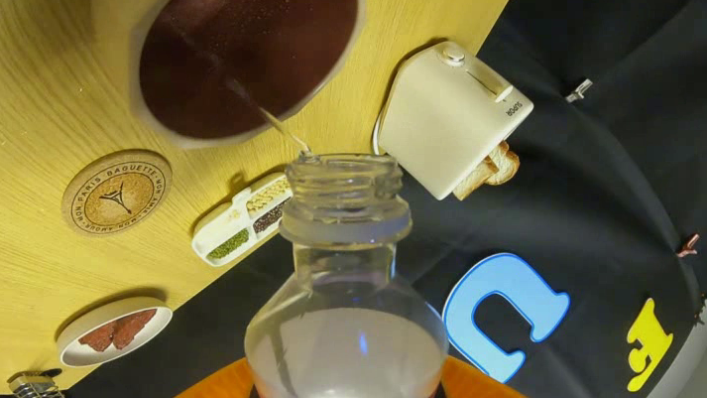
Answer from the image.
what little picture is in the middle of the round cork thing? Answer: an eiffel tower
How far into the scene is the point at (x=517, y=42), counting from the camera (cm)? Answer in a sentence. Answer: The photo places the point at (x=517, y=42) at a depth of 83.7 centimeters.
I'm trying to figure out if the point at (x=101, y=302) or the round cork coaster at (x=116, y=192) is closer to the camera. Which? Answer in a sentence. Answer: In this photo, of the point at (x=101, y=302) and the round cork coaster at (x=116, y=192), the one closer to the camera is the round cork coaster at (x=116, y=192).
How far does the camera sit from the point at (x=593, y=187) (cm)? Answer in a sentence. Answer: The depth at the point at (x=593, y=187) is 76.2 centimeters.
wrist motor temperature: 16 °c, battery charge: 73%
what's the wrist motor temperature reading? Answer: 16 °c
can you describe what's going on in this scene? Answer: a clear bottle is tipped so a thin stream of liquid pours toward a wide container with a dark reddish-brown inside. around it on a light wood surface are a cork coaster, a divided white dish with what look like beans or grains, an oval dish with something reddish in it and a cream toaster with bread sticking out. there's dark fabric beyond the table with a blue u-shaped piece and a yellow piece on it.
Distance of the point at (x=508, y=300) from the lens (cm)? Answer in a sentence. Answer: In camera coordinates, the point at (x=508, y=300) has a depth of 63.3 centimeters.
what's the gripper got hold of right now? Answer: a clear bottle
